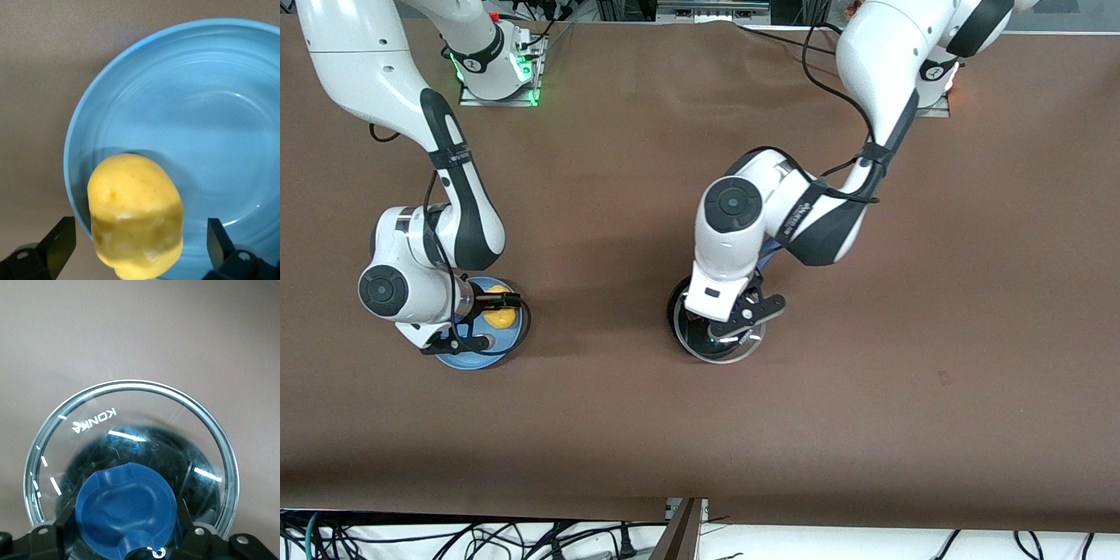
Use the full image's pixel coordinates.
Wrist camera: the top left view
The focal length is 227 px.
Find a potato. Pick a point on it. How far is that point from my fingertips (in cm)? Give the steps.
Where the fingertips would meet: at (143, 222), depth ≈ 16.4 cm
Potato: at (134, 214), depth ≈ 13.3 cm
Forward = object depth - fingertip depth = 13.3 - 16.4 = -3.1 cm
Right of the fingertips ≈ -0.3 cm
Down from the fingertips ≈ -1.6 cm
Straight-line distance = √(forward² + right² + down²) = √((-3.1)² + (-0.3)² + (-1.6)²) = 3.5 cm
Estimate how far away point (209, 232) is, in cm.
14.0
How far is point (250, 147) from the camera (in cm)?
16.6
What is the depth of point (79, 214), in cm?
15.9
